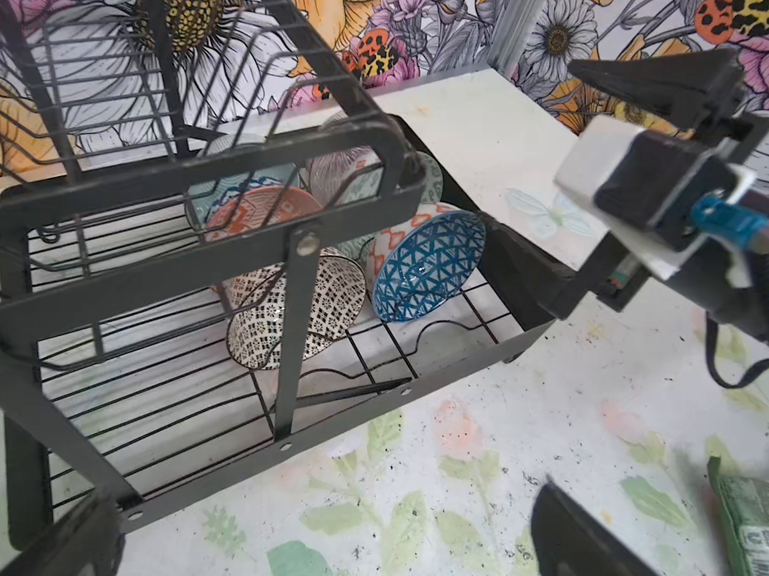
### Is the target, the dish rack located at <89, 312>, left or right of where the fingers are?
left

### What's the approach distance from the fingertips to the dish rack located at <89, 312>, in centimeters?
4.2 cm

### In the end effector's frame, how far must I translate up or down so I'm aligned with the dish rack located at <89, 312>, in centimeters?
2.5 cm up

